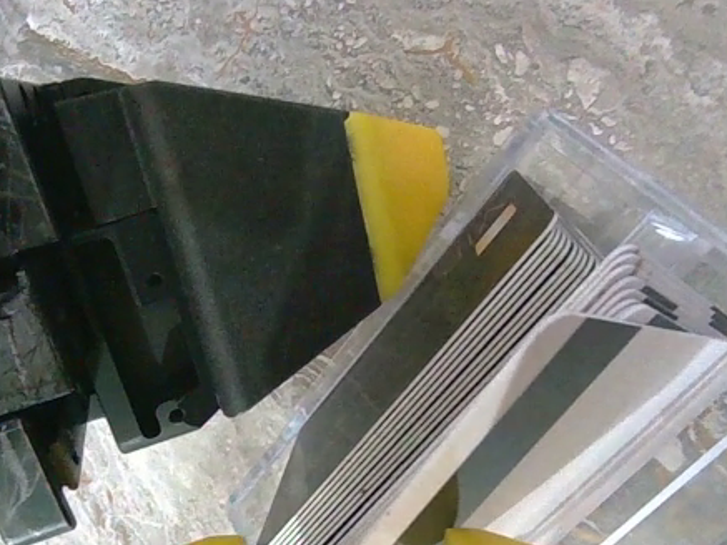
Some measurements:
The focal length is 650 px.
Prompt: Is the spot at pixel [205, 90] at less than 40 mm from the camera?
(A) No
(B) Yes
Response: A

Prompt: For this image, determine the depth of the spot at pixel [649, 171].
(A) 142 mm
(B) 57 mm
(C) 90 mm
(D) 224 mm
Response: A

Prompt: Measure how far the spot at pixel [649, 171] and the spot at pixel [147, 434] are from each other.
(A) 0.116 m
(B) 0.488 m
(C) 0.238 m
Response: A

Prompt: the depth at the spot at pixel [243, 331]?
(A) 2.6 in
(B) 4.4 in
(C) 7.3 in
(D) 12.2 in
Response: B

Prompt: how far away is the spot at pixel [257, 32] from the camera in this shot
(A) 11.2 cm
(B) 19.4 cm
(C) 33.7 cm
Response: B

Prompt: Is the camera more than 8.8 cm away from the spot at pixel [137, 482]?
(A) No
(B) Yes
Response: B

